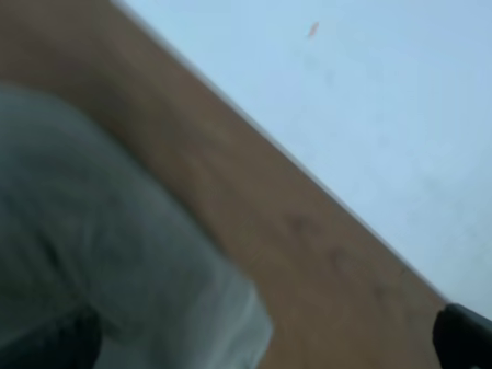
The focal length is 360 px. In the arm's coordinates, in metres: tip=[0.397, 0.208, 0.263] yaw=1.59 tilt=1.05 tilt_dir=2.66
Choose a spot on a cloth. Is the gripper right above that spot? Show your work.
Cloth: pixel (53, 229)
Spot straight below the gripper: (51, 338)
Gap right in the picture ≈ -0.016 m
Gap up in the picture ≈ 0.094 m
Picture right, in the arm's axes = (cos(yaw), sin(yaw)) = (cos(1.59), sin(1.59)) = (-0.019, 1.000)
Picture up, in the arm's axes = (-sin(yaw), cos(yaw)) = (-1.000, -0.019)
Move = gap right * picture right + gap up * picture up = -0.016 * (-0.019, 1.000) + 0.094 * (-1.000, -0.019) = (-0.094, -0.018) m
Target = tip + move = (0.397, 0.208) + (-0.094, -0.018) = (0.303, 0.190) m
Distance to move = sqrt((-0.094)^2 + (-0.018)^2) = 0.096 m
Lined up (within 0.02 m)? 0.096 >= 0.02, so no
